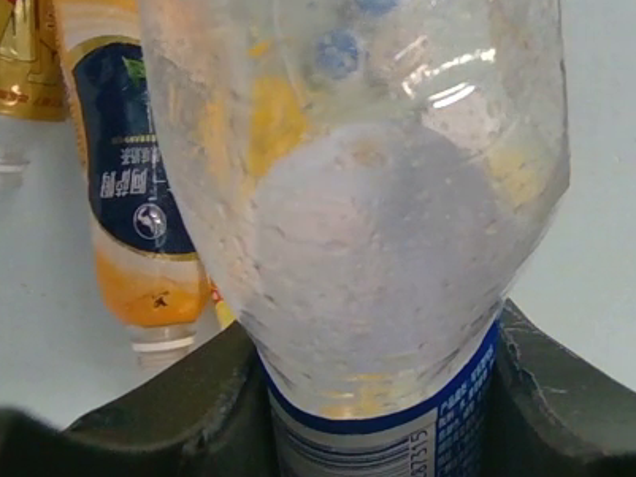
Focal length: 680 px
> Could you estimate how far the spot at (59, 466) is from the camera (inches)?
1.8 in
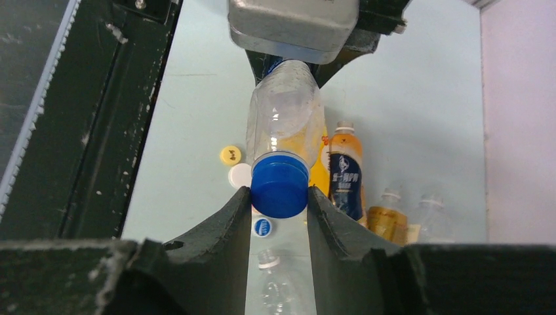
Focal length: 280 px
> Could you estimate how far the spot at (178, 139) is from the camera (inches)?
16.0 in
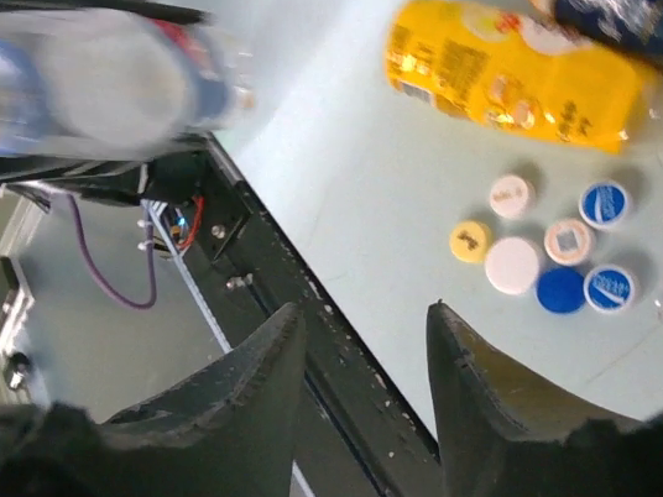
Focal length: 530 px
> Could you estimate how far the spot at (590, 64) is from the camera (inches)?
11.7 in
